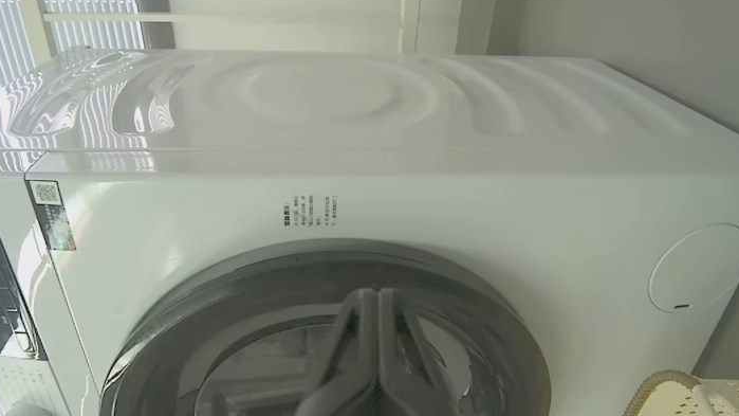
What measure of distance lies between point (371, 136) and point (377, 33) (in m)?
0.764

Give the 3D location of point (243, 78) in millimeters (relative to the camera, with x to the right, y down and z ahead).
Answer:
(-152, -155, 623)

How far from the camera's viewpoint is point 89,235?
43.1 centimetres

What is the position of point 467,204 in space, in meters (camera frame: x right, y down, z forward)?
(0.085, -0.002, 0.450)

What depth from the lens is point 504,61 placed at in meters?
0.770

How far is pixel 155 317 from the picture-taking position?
17.62 inches

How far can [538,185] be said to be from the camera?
44.7 cm

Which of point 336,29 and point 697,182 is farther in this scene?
point 336,29

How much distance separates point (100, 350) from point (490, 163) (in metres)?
0.413

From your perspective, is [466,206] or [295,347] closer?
[466,206]

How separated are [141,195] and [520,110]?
0.404 m

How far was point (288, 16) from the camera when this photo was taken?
45.09 inches

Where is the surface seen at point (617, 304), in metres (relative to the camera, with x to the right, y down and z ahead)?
(0.253, 0.098, 0.526)

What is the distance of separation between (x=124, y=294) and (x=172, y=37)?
836 mm

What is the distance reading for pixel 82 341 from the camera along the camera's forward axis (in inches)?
19.35

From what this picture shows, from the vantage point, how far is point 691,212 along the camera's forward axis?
18.78 inches

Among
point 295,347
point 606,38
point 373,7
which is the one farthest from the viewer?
point 373,7

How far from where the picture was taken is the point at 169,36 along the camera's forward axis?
3.716 ft

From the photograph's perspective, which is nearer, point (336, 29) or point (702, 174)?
point (702, 174)

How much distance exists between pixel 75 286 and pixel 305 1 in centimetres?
86.5

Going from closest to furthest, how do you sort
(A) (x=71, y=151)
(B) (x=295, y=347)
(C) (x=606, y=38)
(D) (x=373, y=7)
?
(A) (x=71, y=151), (B) (x=295, y=347), (C) (x=606, y=38), (D) (x=373, y=7)

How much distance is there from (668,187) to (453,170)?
0.197 metres

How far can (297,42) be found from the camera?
117.6 centimetres
